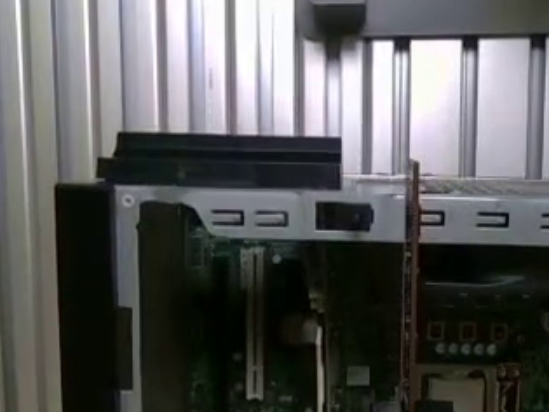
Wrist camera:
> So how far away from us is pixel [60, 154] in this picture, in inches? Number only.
16.7
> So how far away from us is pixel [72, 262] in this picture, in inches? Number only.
9.8
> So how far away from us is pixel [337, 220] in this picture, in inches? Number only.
9.3
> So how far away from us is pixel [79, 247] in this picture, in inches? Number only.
9.8
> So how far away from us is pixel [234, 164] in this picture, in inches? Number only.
10.3
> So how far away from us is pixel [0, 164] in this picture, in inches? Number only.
16.9
